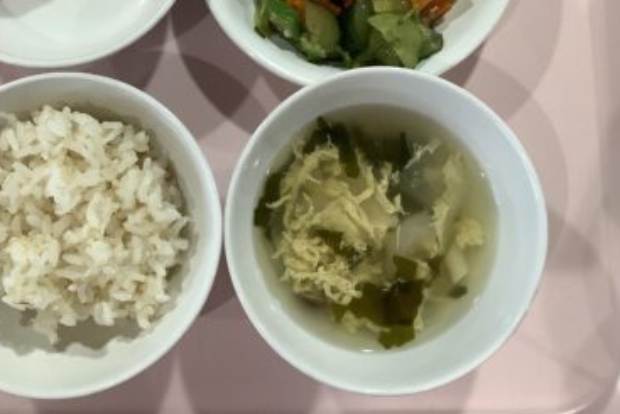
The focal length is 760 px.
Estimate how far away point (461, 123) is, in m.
0.29
